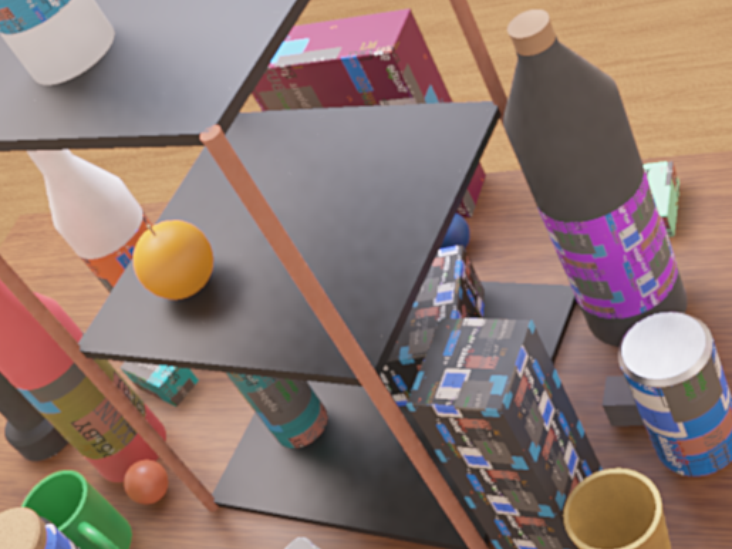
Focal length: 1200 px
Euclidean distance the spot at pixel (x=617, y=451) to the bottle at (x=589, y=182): 22.0 centimetres
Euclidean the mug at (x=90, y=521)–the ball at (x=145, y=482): 6.4 centimetres
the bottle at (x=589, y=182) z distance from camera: 88.1 centimetres
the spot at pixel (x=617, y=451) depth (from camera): 94.7 centimetres
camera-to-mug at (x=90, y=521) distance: 104.3 centimetres
